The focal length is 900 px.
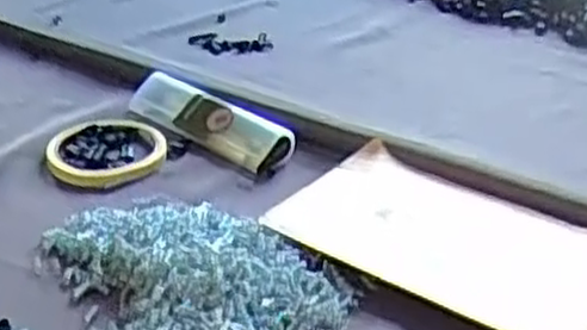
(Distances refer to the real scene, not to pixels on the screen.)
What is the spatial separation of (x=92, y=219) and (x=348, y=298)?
0.175 metres

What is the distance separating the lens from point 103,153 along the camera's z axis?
27.48 inches

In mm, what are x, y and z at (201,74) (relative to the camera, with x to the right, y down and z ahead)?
(-84, -83, 818)

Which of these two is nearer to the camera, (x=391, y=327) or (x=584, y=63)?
(x=391, y=327)

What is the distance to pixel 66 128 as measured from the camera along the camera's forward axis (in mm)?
734

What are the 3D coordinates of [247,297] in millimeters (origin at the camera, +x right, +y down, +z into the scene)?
(-27, 77, 529)

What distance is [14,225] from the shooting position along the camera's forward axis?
607mm

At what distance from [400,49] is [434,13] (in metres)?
0.144

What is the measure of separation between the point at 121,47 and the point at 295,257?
381mm

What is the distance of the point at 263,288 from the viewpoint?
54.0cm

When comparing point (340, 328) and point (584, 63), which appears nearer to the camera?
point (340, 328)

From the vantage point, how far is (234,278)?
540 millimetres

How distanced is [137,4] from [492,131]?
456mm

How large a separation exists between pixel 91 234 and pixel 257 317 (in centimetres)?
12.8

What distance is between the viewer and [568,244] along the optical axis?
24.66 inches

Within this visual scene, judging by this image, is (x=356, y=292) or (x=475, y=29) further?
(x=475, y=29)

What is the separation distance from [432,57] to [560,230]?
280mm

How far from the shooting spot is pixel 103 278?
0.549m

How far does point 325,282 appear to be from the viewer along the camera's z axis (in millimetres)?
561

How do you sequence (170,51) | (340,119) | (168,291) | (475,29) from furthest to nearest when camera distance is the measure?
(475,29), (170,51), (340,119), (168,291)

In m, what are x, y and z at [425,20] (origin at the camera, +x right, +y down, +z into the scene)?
(0.143, -0.158, 0.997)

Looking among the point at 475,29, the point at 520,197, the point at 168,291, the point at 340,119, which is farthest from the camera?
the point at 475,29

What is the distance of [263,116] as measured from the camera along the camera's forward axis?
2.435 ft
